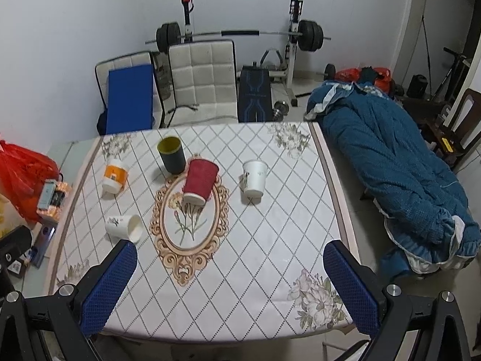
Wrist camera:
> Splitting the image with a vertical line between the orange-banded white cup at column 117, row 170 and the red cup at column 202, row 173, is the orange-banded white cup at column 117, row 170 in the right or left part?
Left
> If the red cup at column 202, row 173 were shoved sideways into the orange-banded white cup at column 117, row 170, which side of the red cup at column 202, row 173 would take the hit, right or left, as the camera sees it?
Left
